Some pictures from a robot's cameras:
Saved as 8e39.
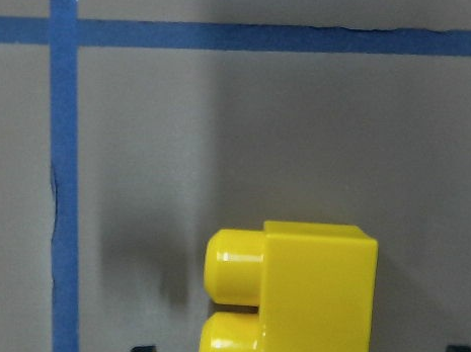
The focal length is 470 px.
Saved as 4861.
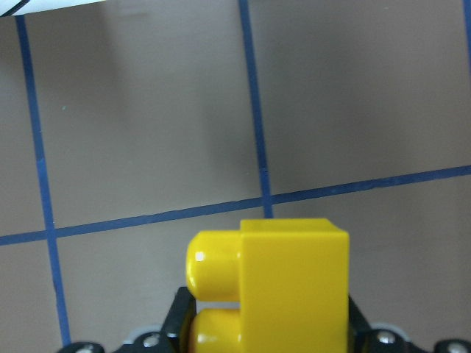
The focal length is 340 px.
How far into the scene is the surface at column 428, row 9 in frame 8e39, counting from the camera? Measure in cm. About 17.8 cm.
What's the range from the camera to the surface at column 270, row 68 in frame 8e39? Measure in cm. 18.1 cm from the camera.
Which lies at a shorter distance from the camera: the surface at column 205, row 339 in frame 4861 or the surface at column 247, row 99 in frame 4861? The surface at column 205, row 339 in frame 4861 is closer.
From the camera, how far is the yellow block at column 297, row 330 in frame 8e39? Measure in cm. That's 15.7 cm.
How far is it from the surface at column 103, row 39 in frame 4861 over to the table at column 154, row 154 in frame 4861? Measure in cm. Straight line: 13.8 cm.
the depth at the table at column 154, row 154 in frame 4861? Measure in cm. Approximately 37.4 cm.
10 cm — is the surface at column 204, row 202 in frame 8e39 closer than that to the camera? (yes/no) no
